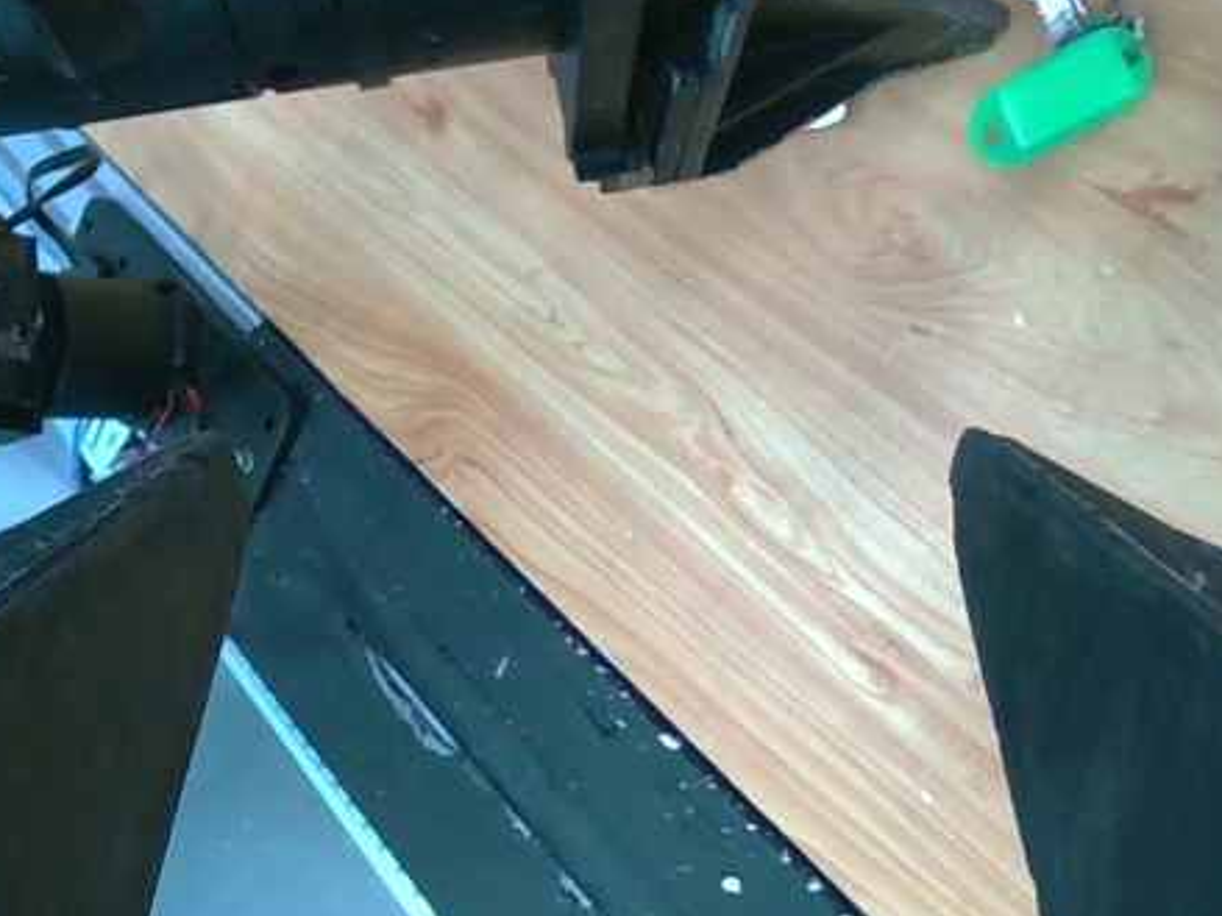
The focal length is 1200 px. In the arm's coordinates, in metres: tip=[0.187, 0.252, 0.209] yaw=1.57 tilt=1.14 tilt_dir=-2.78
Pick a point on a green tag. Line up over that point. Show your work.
Green tag: at (1081, 87)
Spot straight below the gripper: (1053, 472)
Gap right in the image ≈ 0.016 m
Gap up in the image ≈ 0.095 m
Image right, in the arm's axes = (cos(yaw), sin(yaw)) = (cos(1.57), sin(1.57)) = (0.001, 1.000)
Image up, in the arm's axes = (-sin(yaw), cos(yaw)) = (-1.000, 0.001)
Move = gap right · image right + gap up · image up = 0.016 · (0.001, 1.000) + 0.095 · (-1.000, 0.001) = (-0.095, 0.016) m
Goal = tip + move = (0.187, 0.252) + (-0.095, 0.016) = (0.092, 0.268) m
Distance to move = √((-0.095)² + 0.016²) = 0.096 m
Lined up before moving (within 0.02 m)? 0.096 ≥ 0.02, so no
